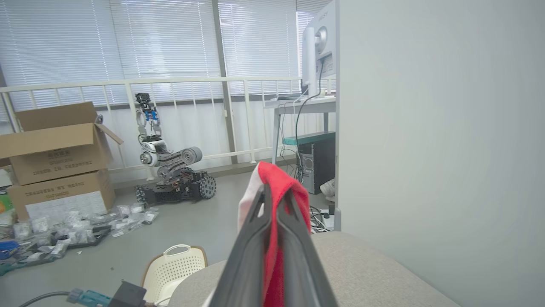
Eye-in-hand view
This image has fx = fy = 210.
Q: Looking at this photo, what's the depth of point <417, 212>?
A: Point <417, 212> sits 64.9 cm from the camera.
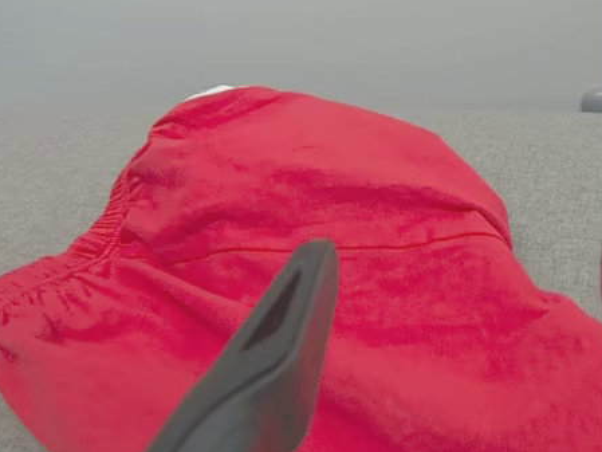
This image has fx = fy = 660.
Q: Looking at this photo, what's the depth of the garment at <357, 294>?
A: The garment at <357, 294> sits 25.9 cm from the camera.
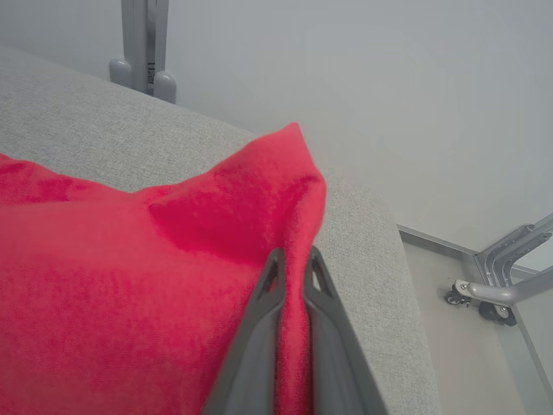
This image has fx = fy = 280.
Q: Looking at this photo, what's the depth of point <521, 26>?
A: Point <521, 26> sits 40.4 cm from the camera.
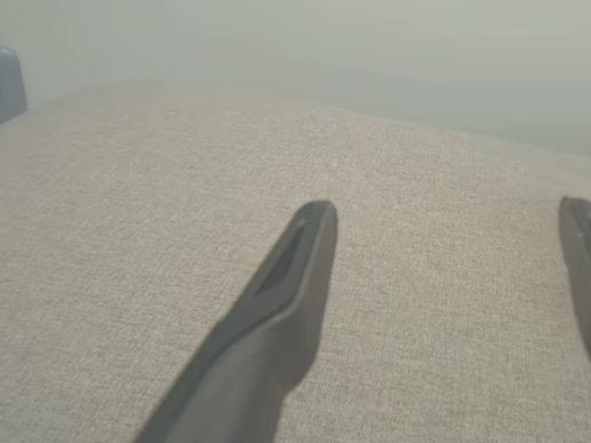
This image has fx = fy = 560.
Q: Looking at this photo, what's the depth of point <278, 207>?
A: Point <278, 207> sits 34.4 cm from the camera.
